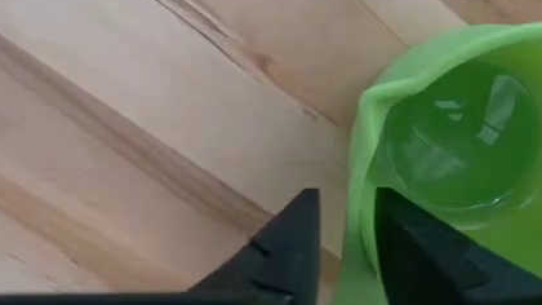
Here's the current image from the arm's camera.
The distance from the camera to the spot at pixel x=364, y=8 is 4.8 inches.
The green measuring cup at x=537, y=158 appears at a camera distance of 4.9 inches.
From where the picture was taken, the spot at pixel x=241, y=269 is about 2.6 inches away.
